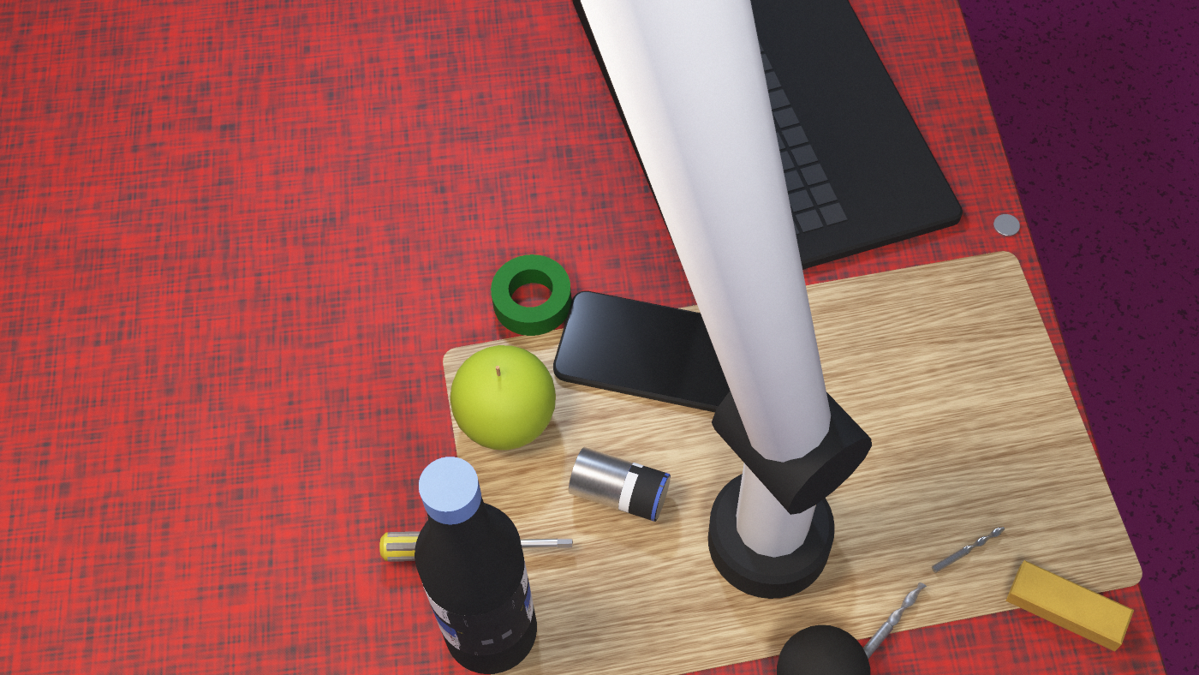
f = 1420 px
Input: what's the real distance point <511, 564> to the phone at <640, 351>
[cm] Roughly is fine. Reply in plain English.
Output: ~26 cm
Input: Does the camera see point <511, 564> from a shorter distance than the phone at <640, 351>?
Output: yes
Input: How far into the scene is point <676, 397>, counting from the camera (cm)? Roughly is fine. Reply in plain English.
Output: 99 cm, roughly.
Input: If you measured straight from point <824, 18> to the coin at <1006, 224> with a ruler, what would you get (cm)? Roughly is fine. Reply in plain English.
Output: I'd say 23 cm.
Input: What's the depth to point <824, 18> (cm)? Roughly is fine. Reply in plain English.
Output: 115 cm or so.
